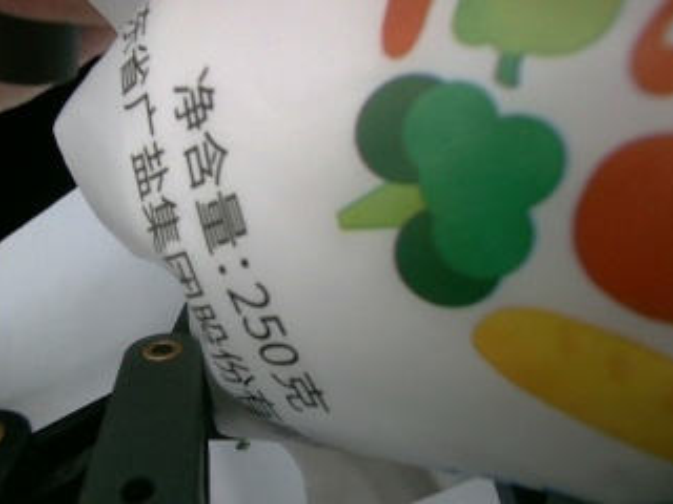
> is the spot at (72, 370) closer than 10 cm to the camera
no
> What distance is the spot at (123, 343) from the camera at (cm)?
22.5 cm
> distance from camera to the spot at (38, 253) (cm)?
32.2 cm
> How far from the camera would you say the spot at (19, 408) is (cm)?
21.7 cm
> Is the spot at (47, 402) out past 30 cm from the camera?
no
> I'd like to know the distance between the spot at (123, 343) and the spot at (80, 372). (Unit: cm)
2.6 cm
